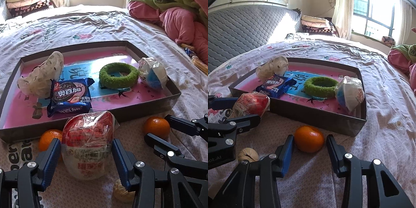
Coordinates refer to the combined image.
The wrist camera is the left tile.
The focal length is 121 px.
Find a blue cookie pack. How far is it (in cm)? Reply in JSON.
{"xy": [71, 95], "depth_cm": 17.2}
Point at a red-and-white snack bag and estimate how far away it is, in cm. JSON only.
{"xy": [87, 148], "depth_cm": 10.1}
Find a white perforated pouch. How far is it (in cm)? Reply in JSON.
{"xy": [42, 73], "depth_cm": 18.1}
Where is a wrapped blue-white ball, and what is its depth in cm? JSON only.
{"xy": [154, 73], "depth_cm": 16.8}
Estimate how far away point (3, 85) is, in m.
0.244
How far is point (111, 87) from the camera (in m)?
0.203
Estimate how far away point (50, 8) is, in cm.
125.7
